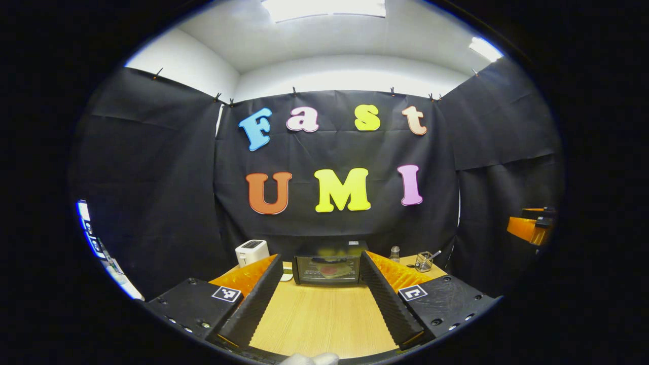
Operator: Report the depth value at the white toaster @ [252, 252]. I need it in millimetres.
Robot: about 702 mm
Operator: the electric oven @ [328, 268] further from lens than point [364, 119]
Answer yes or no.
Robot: no
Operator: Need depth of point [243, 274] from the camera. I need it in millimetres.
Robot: about 93 mm
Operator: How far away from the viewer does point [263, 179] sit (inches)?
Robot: about 40.6 in
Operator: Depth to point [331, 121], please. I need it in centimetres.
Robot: about 108.2 cm
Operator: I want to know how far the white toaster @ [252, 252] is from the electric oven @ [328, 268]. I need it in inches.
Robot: about 15.4 in
